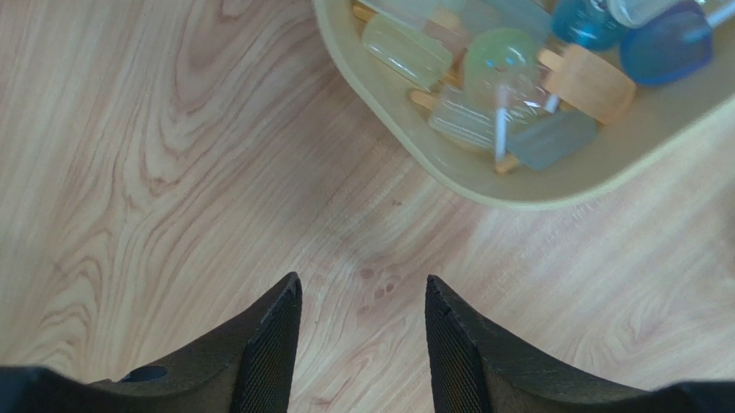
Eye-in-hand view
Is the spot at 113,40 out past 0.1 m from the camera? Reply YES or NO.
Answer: YES.
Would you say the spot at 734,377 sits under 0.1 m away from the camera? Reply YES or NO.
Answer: NO.
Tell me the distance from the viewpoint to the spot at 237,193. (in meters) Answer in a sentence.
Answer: The camera sees the spot at 237,193 at a depth of 0.188 m.
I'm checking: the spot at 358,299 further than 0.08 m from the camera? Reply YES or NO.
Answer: YES.
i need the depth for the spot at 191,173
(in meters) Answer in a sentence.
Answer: The estimated depth of the spot at 191,173 from the camera is 0.187 m.
